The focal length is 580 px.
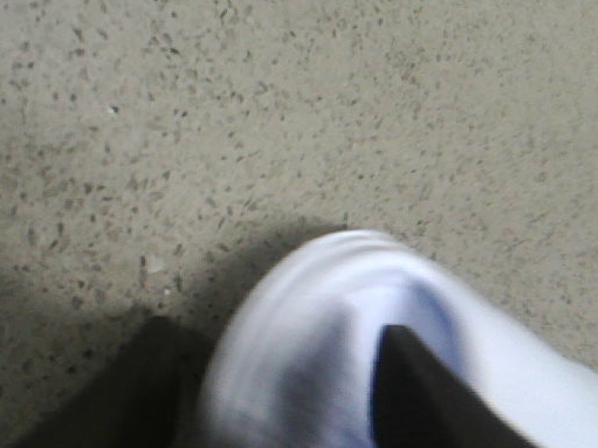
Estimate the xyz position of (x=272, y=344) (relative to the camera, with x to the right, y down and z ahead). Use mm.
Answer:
(-6, 27, 128)

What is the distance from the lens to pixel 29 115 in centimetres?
11.6

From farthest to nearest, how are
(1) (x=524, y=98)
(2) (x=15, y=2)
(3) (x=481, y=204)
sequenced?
1. (1) (x=524, y=98)
2. (3) (x=481, y=204)
3. (2) (x=15, y=2)

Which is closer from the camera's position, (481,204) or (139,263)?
(139,263)

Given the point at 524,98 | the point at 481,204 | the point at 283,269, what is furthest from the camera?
the point at 524,98

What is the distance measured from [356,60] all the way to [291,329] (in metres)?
0.094

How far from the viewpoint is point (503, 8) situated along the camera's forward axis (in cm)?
24.8

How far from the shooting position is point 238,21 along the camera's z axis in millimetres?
154

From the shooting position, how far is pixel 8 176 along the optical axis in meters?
0.112

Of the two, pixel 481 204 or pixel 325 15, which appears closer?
pixel 325 15

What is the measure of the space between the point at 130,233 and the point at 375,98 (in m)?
0.096

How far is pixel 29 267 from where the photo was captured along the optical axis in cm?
11.3

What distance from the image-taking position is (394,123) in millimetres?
191

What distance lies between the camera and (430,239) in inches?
7.70

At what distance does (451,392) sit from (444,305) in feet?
0.193

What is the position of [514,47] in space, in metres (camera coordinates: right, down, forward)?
(0.092, -0.076, 0.249)

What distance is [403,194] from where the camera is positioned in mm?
189

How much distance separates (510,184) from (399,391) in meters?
0.153

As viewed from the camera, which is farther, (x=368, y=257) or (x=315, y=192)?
(x=315, y=192)

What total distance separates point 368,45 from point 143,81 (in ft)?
0.274

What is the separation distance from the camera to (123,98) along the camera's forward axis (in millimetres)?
129

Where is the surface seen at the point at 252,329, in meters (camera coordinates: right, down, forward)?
(-0.010, 0.023, 0.129)

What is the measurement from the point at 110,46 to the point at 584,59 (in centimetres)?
25.2
